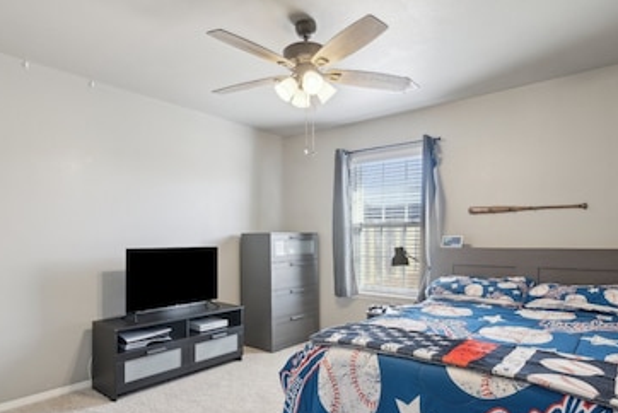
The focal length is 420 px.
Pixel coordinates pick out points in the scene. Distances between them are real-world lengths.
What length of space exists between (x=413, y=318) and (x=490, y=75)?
2145mm

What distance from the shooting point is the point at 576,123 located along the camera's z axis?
3.53m

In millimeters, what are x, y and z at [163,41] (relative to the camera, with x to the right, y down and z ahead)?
(-989, -1093, 2925)

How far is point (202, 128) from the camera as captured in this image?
4493 mm

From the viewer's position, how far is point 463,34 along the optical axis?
289 centimetres

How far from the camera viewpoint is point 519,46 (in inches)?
120

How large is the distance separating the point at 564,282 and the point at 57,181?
4118mm

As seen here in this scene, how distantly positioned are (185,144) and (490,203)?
119 inches

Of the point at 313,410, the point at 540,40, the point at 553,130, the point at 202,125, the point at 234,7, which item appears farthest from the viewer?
the point at 202,125

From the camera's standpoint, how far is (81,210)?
345cm

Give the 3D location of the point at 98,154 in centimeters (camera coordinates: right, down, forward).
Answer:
(-180, -42, 360)

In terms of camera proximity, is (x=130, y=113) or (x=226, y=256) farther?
(x=226, y=256)

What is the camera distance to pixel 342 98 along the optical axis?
13.2 ft

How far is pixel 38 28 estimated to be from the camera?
9.01 ft

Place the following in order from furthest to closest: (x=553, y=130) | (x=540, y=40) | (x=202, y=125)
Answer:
(x=202, y=125), (x=553, y=130), (x=540, y=40)

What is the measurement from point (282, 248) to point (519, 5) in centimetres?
300

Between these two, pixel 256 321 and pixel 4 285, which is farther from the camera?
pixel 256 321

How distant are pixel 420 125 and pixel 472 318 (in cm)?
228

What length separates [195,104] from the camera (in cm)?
425

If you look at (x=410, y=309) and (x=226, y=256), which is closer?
(x=410, y=309)

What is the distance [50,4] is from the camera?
248 cm

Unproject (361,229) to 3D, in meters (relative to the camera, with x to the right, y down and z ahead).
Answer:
(0.59, 0.29, 4.82)

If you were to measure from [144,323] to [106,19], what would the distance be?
7.36ft
